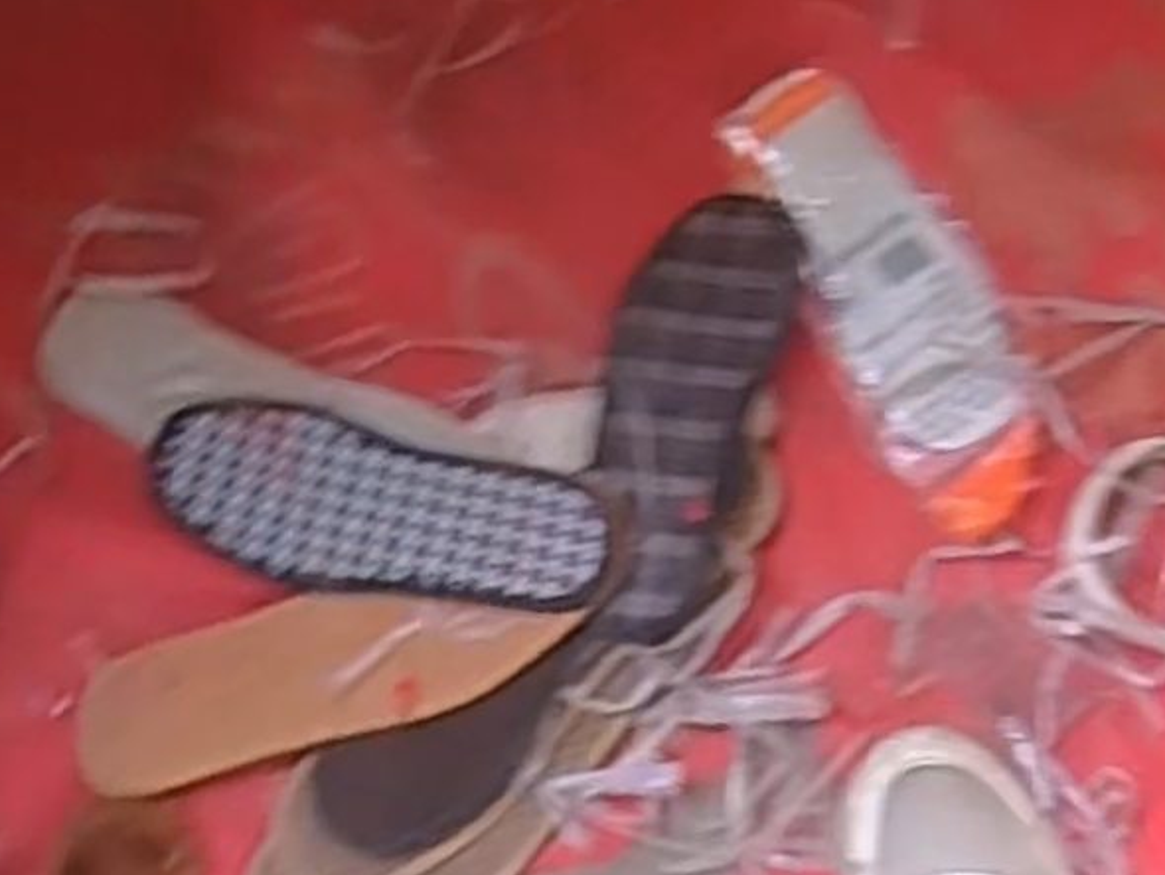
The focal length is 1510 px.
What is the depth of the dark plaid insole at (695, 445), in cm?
64.0
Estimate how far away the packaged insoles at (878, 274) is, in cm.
66.2
